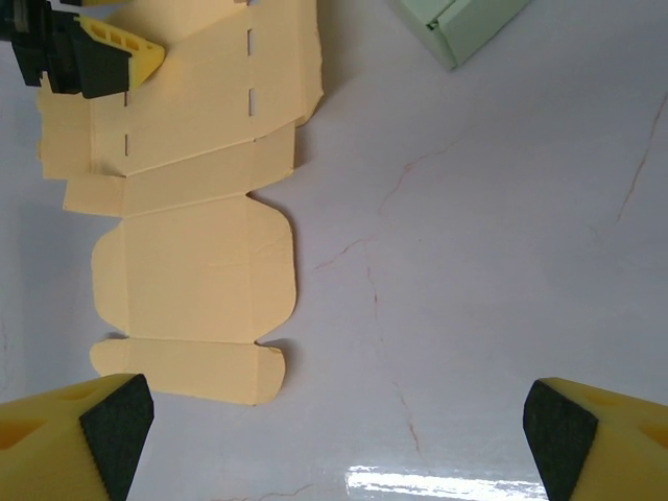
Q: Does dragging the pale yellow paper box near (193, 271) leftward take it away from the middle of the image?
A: Yes
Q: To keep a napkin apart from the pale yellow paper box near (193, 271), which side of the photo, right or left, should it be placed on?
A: Right
